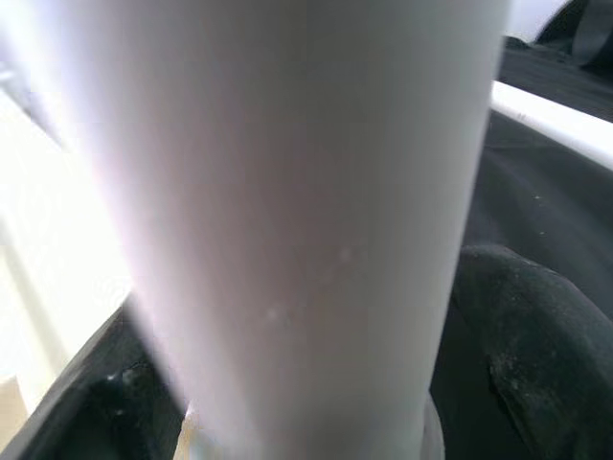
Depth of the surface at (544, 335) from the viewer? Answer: 6.7 centimetres.
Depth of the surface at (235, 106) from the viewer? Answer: 4.2 centimetres.
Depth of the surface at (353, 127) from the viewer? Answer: 4.6 centimetres.
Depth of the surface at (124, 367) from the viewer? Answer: 6.1 centimetres.
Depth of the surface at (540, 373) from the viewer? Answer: 6.3 centimetres.
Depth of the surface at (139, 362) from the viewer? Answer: 6.0 centimetres.
